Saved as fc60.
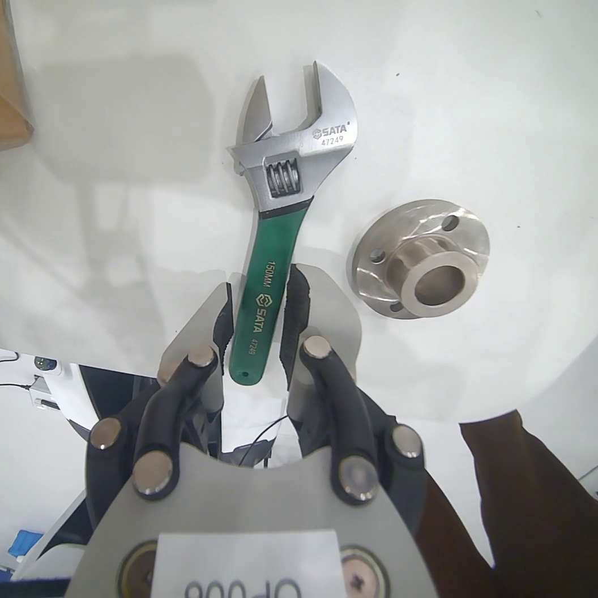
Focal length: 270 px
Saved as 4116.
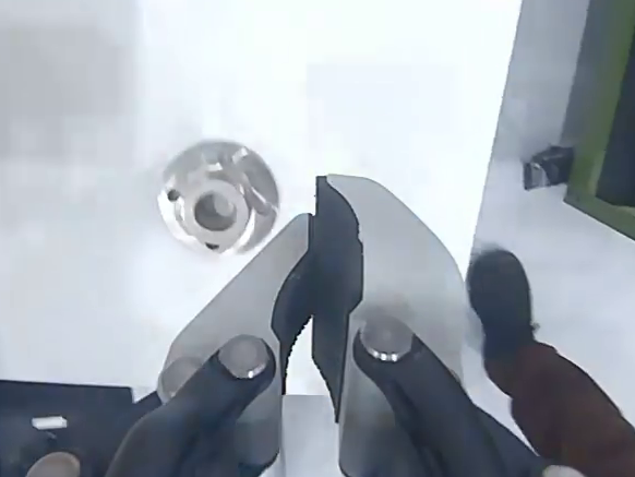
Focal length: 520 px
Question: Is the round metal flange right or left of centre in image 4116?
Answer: Left

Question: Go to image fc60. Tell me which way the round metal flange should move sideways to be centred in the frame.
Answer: Left

